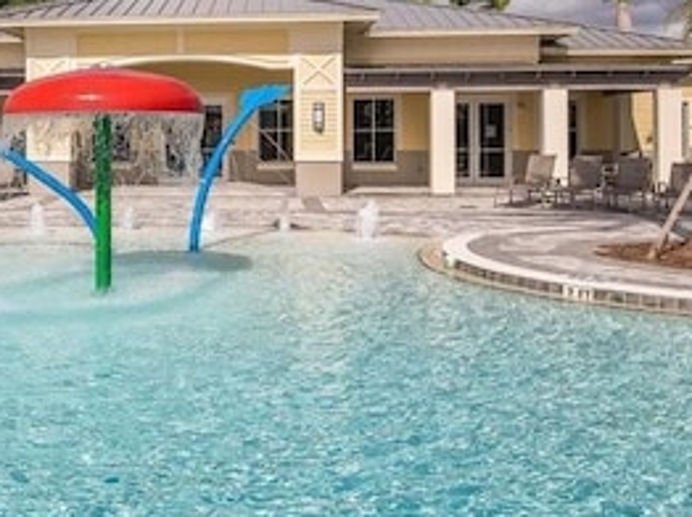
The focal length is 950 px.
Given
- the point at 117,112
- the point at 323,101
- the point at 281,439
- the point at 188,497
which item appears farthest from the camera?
the point at 323,101

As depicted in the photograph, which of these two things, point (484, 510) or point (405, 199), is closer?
point (484, 510)

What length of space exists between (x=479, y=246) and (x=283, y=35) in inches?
485

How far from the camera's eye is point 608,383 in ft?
30.8

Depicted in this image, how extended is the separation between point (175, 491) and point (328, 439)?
1518mm

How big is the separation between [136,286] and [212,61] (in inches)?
570

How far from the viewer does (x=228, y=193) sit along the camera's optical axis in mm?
26845

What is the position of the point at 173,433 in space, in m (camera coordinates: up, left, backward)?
(-1.32, 1.32, -7.32)

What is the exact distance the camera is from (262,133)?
30233 millimetres

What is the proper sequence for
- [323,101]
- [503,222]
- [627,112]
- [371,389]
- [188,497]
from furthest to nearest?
[627,112] → [323,101] → [503,222] → [371,389] → [188,497]

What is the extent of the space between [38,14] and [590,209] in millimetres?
15861

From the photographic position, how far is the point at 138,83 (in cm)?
1176

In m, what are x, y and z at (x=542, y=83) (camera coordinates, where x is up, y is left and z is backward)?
(4.83, -5.21, -26.92)

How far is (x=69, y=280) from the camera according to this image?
1357cm

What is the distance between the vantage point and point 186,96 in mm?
12457

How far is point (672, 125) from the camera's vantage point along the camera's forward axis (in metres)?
28.3

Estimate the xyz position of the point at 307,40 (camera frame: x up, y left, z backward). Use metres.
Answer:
(6.07, 1.04, -26.36)

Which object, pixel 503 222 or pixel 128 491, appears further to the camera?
pixel 503 222

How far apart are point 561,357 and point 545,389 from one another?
3.97ft

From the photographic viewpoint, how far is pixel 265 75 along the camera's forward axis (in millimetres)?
27680

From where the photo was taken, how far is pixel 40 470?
6.43 meters

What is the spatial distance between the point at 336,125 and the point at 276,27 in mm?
3234

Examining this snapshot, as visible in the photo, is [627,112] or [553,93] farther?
[627,112]
